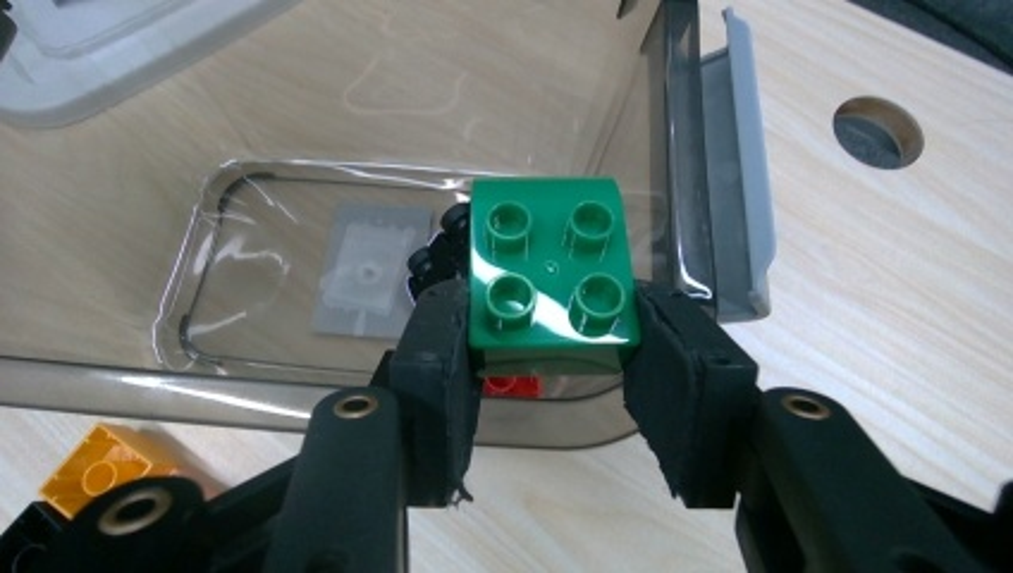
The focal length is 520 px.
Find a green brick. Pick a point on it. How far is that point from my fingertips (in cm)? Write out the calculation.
Where the fingertips would meet: at (546, 316), depth ≈ 11.2 cm
Green brick: at (553, 325), depth ≈ 9.3 cm
Ahead = object depth - fingertip depth = 9.3 - 11.2 = -1.9 cm
Right of the fingertips ≈ 0.0 cm
Down from the fingertips ≈ 0.1 cm
Total distance = √(ahead² + right² + down²) = √((-1.9)² + 0.0² + 0.1²) = 1.9 cm
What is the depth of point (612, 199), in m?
0.11
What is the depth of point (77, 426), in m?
0.23
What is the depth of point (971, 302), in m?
0.26
